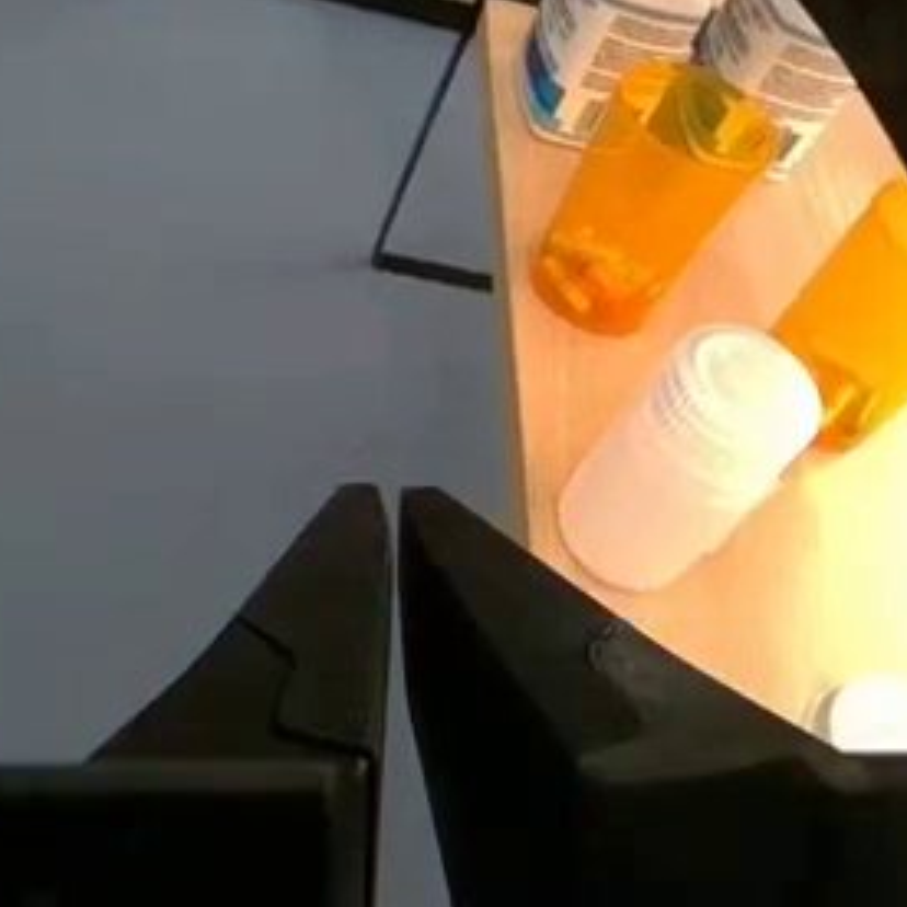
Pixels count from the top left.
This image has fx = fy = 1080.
Hey, how wide's the white bottle? Roughly is fine.
Answer:
3 cm
how long is the white bottle
Roughly is fine.
Answer:
6 cm
Give me the depth of the white bottle. Roughly is fine.
Answer:
21 cm
